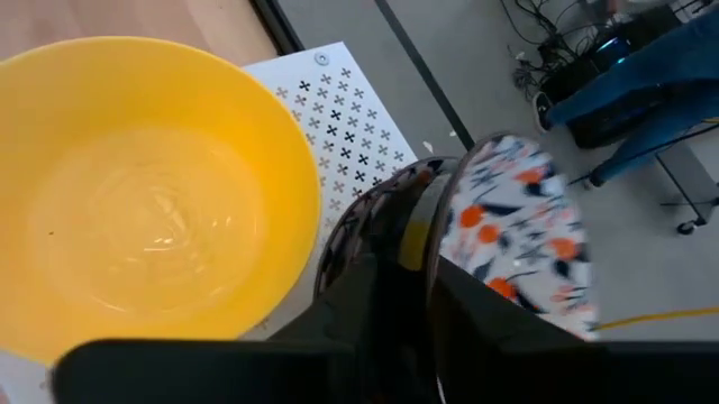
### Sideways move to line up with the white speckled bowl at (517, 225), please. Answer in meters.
Right 0.060 meters

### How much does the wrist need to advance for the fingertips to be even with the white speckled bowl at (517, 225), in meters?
0.055 meters

